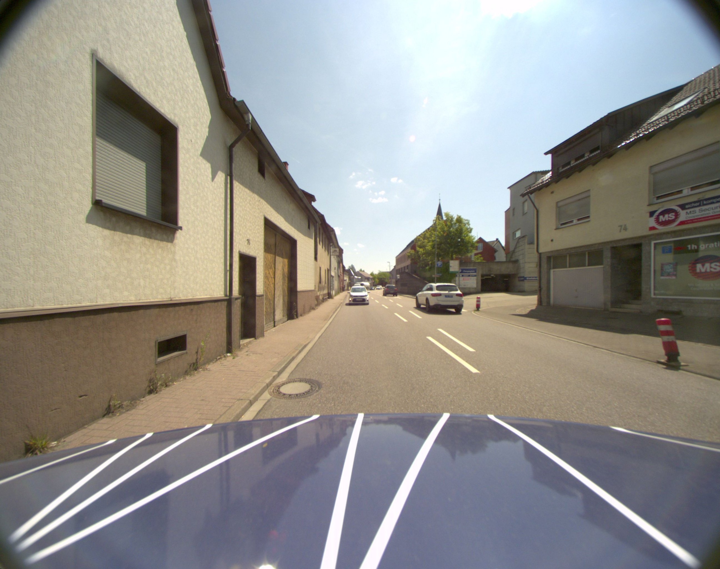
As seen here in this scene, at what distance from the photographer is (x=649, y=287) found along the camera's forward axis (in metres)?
9.92

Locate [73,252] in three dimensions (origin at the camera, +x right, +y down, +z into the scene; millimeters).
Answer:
(-2778, -330, 2443)

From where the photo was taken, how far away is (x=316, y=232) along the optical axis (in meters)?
16.4

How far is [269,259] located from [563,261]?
53.2 feet

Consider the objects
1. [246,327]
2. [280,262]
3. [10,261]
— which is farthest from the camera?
[280,262]

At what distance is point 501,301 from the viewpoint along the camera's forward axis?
2157 centimetres

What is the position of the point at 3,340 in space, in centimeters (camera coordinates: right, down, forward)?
(-272, 40, 192)

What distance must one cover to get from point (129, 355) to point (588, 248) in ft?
55.0

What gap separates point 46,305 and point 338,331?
7.42m

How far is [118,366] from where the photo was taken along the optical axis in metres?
2.85

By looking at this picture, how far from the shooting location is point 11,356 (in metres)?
1.97

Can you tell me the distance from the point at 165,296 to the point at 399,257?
64.2 meters

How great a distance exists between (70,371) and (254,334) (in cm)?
419

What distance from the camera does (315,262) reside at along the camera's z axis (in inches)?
615

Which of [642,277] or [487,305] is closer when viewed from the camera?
[642,277]

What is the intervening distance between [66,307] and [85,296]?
0.19 metres

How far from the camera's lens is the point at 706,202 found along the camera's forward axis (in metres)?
8.34

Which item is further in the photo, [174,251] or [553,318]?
[553,318]

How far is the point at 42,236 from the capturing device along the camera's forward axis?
2.21m

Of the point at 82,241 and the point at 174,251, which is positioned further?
the point at 174,251

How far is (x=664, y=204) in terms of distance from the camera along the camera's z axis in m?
9.57

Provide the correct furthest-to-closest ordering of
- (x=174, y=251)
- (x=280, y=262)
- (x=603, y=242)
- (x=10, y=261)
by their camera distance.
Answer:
(x=603, y=242), (x=280, y=262), (x=174, y=251), (x=10, y=261)

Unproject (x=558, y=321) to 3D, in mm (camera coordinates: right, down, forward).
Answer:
(8797, 1523, 11265)
